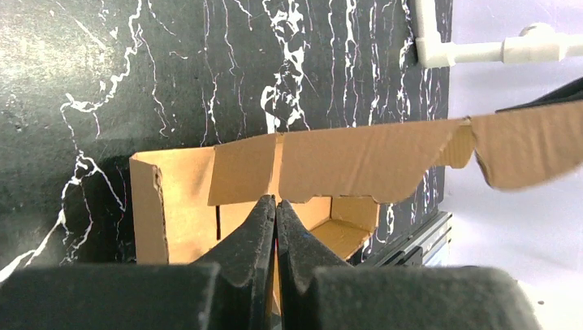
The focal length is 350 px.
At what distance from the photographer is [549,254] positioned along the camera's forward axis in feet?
2.201

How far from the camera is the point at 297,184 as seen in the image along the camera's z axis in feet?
0.553

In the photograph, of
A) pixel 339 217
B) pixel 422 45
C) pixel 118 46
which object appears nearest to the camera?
pixel 118 46

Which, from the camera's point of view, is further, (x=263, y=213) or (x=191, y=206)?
(x=191, y=206)

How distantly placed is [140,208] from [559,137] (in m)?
0.186

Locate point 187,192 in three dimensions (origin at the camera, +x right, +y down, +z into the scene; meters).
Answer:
(-0.061, 0.016, 0.202)

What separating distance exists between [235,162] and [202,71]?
0.248ft

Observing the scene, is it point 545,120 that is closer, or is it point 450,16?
point 545,120

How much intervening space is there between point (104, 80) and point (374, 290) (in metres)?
0.192

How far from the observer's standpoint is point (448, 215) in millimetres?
766

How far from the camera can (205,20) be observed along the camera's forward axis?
0.229 m

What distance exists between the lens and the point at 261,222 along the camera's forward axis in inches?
4.40

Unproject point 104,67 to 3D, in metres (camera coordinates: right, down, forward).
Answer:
(-0.099, -0.052, 0.181)

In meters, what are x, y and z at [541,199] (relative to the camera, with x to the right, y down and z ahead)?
(0.466, 0.064, 0.663)

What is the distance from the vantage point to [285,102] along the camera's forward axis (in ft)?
0.990

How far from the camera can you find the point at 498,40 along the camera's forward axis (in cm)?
66.4

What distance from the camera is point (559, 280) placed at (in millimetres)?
670

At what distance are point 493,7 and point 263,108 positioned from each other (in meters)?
0.606

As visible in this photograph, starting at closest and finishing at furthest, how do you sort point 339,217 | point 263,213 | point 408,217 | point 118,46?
point 263,213 → point 118,46 → point 339,217 → point 408,217

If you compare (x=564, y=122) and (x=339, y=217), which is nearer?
(x=564, y=122)

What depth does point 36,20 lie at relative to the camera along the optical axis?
0.510 ft

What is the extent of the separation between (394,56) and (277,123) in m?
0.258

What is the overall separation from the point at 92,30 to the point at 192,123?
0.254ft
